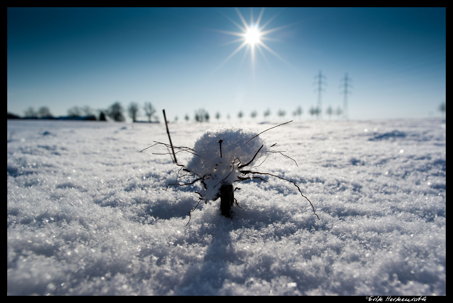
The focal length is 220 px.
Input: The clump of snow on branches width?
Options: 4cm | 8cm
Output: 8cm
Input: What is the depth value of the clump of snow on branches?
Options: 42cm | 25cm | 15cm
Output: 25cm
